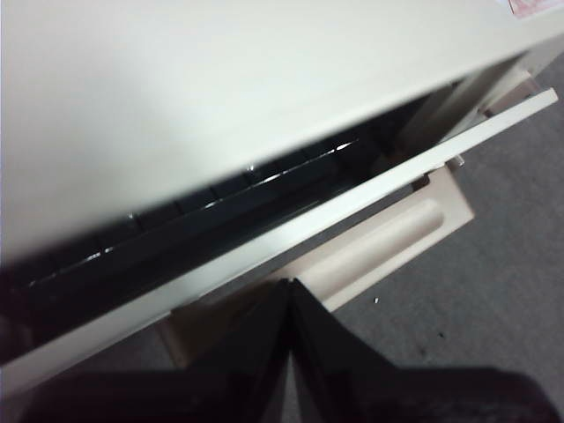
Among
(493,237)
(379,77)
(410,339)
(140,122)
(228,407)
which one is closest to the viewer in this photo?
(228,407)

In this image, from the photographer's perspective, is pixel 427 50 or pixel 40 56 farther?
pixel 427 50

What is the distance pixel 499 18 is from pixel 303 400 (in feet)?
0.637

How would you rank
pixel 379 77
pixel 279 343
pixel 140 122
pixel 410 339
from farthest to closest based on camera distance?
pixel 410 339
pixel 379 77
pixel 140 122
pixel 279 343

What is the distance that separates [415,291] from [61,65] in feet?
1.002

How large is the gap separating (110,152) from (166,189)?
21mm

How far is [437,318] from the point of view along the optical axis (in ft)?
1.120

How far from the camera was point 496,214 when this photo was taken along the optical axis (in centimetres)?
40.0

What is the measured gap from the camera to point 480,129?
0.174 metres

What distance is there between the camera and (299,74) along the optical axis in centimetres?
15.3

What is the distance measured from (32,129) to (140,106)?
0.033m

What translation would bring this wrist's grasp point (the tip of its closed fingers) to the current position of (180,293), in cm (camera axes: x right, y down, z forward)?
(-3.5, -0.4, 0.1)

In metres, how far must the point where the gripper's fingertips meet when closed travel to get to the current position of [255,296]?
0.018

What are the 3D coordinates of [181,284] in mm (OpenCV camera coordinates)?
(-33, 23, 125)

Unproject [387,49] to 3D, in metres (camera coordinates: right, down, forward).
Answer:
(0.041, -0.068, 0.169)

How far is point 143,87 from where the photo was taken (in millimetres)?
137

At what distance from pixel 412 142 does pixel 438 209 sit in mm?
102

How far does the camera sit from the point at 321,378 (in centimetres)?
7.6

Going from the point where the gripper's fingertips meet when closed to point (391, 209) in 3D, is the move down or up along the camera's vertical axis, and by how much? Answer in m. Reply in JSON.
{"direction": "up", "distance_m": 0.031}

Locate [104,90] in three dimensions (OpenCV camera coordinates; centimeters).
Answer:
(-6.1, -4.0, 13.3)

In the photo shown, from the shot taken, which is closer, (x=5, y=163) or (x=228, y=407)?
(x=228, y=407)

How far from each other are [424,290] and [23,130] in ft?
1.033

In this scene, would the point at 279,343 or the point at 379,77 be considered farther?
the point at 379,77

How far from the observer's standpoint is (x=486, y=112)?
0.837ft

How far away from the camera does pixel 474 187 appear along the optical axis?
40.7cm

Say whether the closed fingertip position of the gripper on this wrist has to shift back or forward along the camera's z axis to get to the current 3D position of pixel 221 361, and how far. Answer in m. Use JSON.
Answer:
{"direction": "back", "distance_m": 0.041}

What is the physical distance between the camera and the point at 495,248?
383 millimetres
